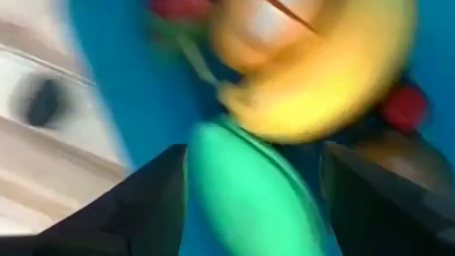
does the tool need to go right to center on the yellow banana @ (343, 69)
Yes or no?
yes

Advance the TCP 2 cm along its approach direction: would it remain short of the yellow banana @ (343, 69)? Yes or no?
yes

